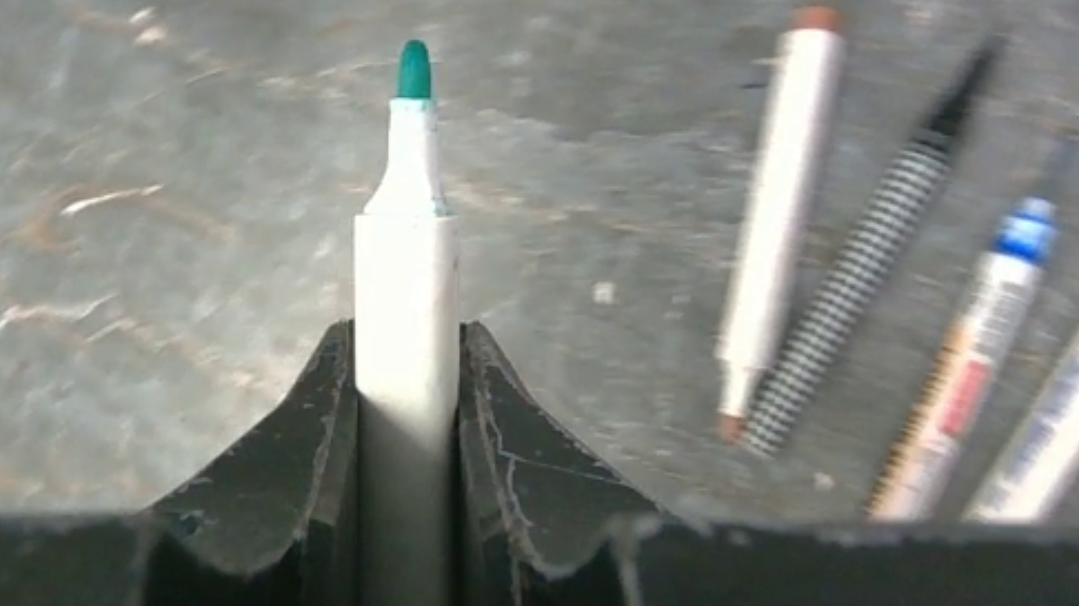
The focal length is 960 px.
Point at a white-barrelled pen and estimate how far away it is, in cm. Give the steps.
Position in the image: (405, 336)
Edges: (363, 402), (456, 401)
Apparent size = sqrt((456 - 363)^2 + (402 - 401)^2) = 93 px
True size ≈ 1.1 cm
Depth = focal length * true size / apparent size = 960 * 1.1 / 93 = 11.4 cm
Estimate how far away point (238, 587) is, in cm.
4.4
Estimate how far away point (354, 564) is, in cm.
9.4
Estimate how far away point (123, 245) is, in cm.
30.1
